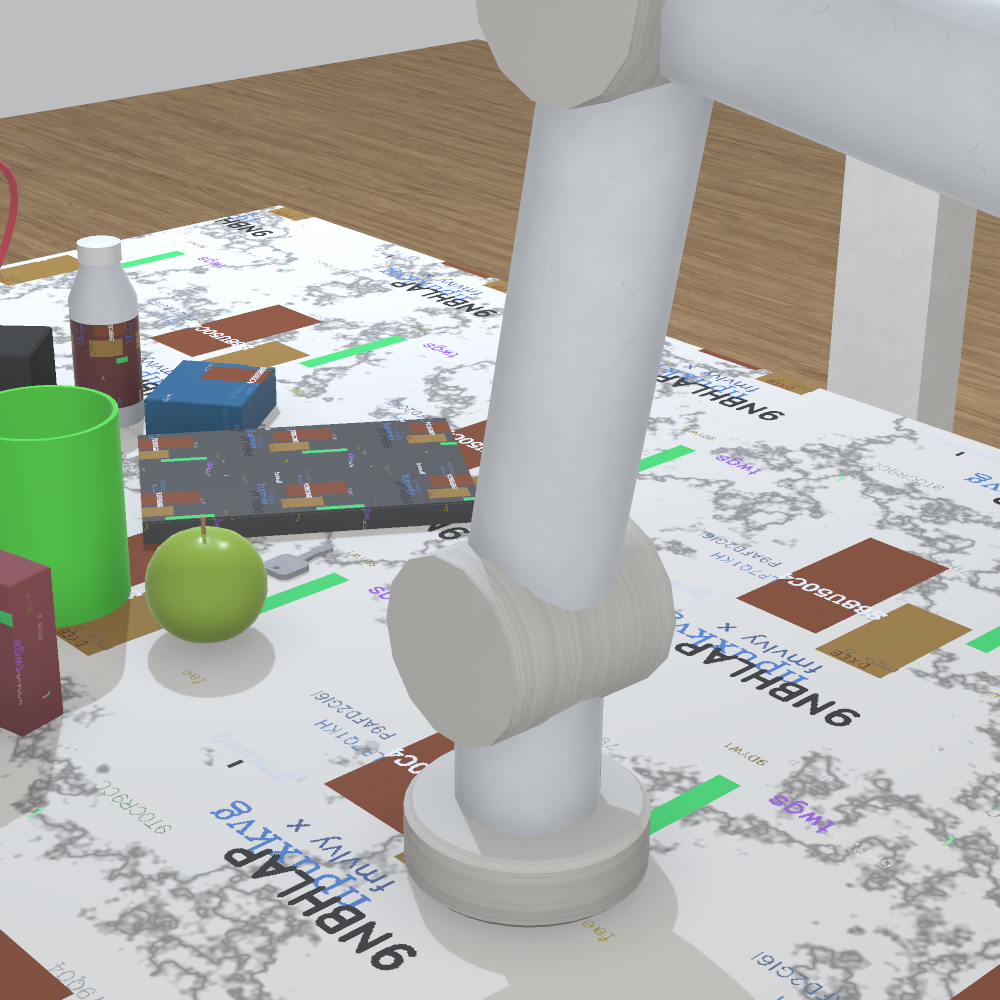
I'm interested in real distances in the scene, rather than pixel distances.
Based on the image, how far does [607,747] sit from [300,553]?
0.289m

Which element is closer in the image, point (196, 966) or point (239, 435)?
point (196, 966)

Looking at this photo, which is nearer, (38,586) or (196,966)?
(196,966)

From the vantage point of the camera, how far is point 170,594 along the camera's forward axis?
3.579ft

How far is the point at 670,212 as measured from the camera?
0.751m

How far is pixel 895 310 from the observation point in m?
3.020

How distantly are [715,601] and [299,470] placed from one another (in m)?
0.302

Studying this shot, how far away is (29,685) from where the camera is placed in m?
1.022

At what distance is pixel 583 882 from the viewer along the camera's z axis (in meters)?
0.876

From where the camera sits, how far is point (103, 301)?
54.34 inches

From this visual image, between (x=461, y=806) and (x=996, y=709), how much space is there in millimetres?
326

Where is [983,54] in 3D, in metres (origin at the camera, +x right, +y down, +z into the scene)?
(0.143, -0.131, 0.591)

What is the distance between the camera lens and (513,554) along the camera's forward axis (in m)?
0.828

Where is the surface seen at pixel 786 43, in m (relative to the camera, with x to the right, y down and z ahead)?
(0.092, -0.146, 0.640)

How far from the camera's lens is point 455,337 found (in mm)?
1605

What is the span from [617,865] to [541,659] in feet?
0.378

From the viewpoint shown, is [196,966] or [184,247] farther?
[184,247]
